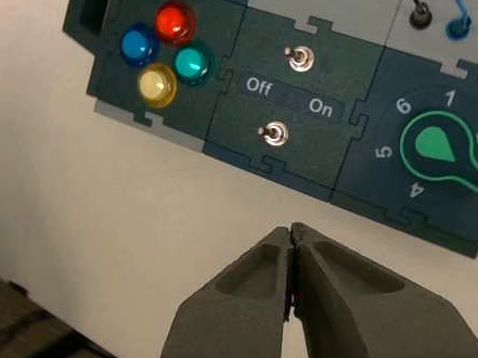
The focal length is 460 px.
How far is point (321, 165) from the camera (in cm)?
32.0
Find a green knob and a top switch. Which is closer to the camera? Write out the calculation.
Green knob: at (447, 150), depth ≈ 27.4 cm
Top switch: at (300, 61), depth ≈ 31.7 cm
Compare the depths: 27.4 < 31.7
Closer to the camera: green knob
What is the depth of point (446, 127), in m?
0.275
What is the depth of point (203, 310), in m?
0.081
